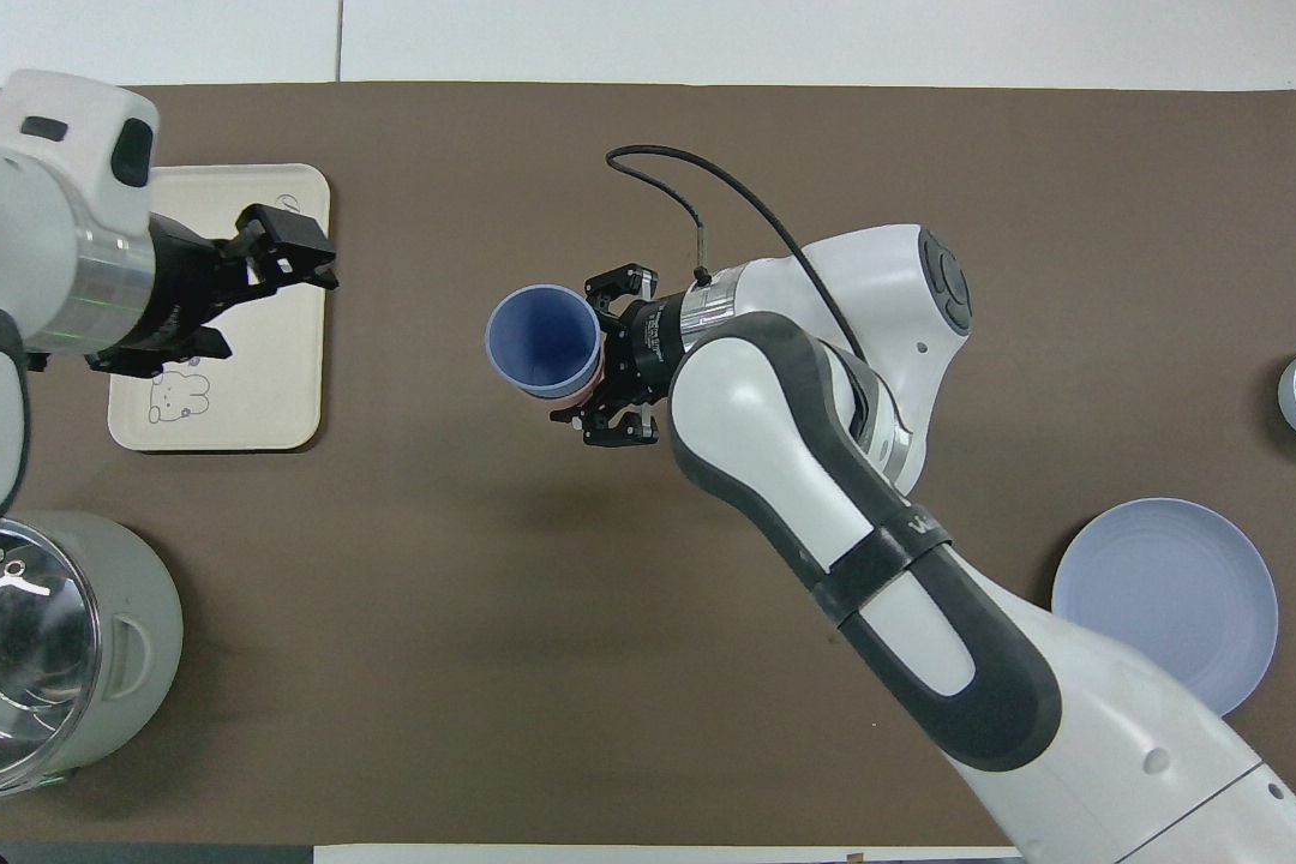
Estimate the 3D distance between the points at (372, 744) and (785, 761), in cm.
41.1
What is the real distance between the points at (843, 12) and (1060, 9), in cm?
24.2
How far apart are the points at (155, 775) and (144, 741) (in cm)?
3.6
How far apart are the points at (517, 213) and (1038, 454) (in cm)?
60.6
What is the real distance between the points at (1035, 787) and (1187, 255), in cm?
74.6
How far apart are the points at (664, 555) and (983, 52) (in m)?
0.656
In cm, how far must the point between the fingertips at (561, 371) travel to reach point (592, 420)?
6.7
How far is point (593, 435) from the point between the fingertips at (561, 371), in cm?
8.3
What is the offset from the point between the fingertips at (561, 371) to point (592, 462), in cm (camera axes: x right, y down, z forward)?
1.2, 8.4, 14.0
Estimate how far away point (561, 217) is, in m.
0.886
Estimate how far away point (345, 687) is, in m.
0.823
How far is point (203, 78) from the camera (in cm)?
90.8
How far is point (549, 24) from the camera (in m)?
0.912
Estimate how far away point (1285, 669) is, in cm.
82.6
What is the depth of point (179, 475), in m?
0.848
